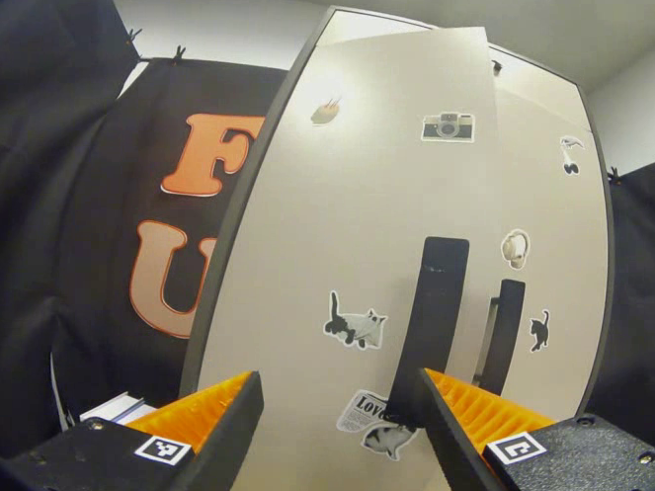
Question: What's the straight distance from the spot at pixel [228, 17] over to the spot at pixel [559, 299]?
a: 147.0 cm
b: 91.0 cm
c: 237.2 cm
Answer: c: 237.2 cm

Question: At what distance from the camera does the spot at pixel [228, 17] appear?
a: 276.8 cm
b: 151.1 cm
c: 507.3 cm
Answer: b: 151.1 cm

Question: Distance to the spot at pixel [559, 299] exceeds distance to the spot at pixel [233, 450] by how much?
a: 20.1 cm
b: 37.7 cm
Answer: a: 20.1 cm

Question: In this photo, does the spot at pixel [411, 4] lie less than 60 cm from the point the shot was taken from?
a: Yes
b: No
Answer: b: No

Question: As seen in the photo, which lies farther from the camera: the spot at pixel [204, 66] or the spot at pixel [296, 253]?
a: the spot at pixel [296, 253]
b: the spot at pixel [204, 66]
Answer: b: the spot at pixel [204, 66]

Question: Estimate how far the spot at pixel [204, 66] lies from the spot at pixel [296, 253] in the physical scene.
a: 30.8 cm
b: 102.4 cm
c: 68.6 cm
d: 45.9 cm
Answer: b: 102.4 cm

